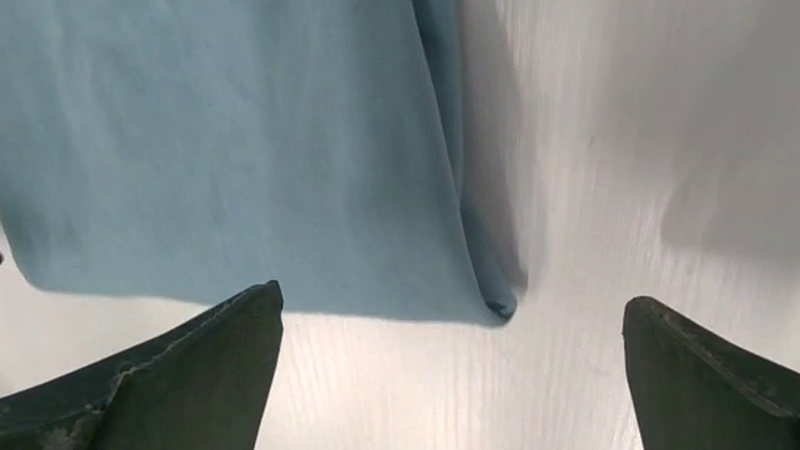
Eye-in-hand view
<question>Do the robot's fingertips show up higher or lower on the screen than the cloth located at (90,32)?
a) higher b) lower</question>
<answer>b</answer>
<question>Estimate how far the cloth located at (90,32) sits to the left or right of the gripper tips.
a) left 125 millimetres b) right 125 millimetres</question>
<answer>a</answer>
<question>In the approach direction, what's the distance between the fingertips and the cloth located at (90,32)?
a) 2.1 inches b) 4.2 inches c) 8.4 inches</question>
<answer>b</answer>
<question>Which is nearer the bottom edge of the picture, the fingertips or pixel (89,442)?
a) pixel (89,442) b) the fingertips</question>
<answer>a</answer>
